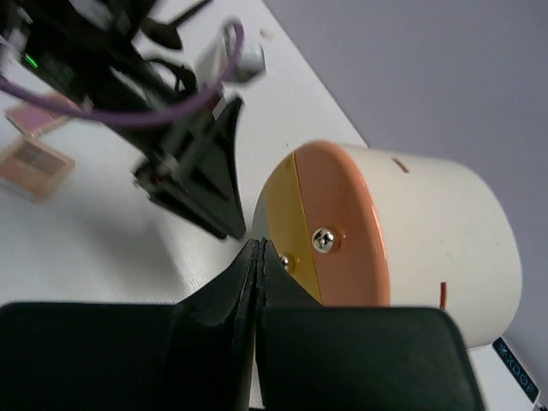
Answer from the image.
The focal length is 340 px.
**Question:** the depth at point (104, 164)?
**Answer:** ~440 millimeters

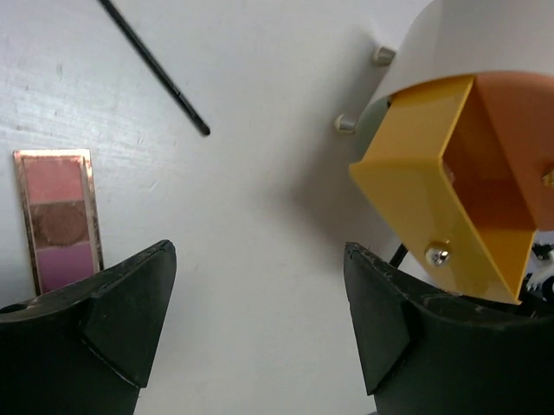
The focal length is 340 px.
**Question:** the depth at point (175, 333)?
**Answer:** ~305 millimeters

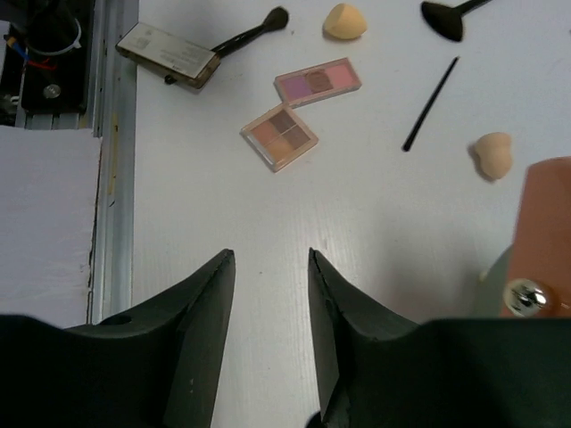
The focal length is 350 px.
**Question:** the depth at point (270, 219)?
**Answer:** ~396 millimeters

